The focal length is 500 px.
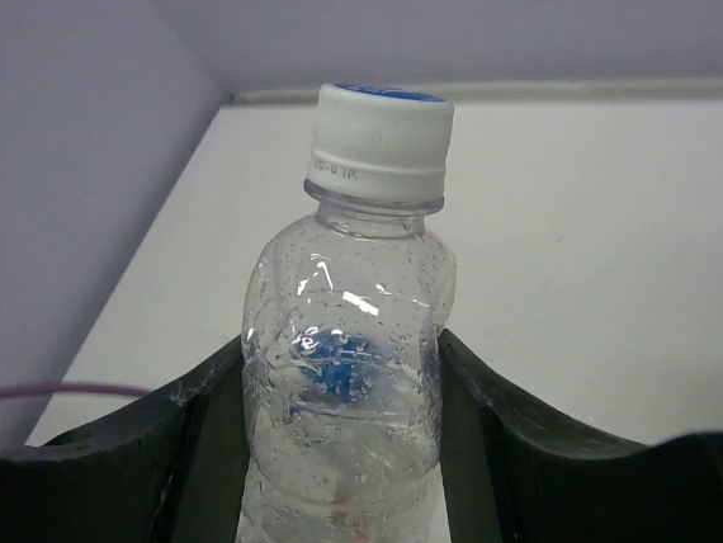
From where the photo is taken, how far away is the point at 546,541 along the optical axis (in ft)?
0.20

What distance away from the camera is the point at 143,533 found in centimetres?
7.0

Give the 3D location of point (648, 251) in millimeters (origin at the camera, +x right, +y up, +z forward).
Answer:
(264, 18, 457)

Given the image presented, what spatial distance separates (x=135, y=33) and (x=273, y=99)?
23.2cm

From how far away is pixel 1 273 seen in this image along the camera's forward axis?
689mm

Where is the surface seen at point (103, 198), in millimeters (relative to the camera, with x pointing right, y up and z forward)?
(-407, 115, 788)

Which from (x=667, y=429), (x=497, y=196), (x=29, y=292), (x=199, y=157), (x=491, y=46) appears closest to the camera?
(x=667, y=429)

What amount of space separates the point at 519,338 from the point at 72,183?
2.201 ft

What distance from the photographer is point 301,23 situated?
73.2cm

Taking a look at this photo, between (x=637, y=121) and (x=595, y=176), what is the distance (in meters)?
0.08

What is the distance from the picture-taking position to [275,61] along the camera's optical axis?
83.2 cm

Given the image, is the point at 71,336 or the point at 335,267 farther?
the point at 71,336

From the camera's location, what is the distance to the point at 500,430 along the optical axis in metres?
0.08

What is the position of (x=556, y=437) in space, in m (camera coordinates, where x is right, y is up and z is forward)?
(0.028, -0.024, 0.072)

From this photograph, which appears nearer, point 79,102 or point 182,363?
point 182,363

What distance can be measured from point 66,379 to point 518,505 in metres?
0.81

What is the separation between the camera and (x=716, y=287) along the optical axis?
41.9 cm

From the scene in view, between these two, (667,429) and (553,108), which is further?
(553,108)

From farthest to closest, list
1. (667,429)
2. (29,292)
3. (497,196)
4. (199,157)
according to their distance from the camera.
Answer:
(199,157), (29,292), (497,196), (667,429)

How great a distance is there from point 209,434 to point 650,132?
0.56 metres

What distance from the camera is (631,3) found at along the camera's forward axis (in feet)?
1.69

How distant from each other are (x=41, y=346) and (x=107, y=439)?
81.4 centimetres

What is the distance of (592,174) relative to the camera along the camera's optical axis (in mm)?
516
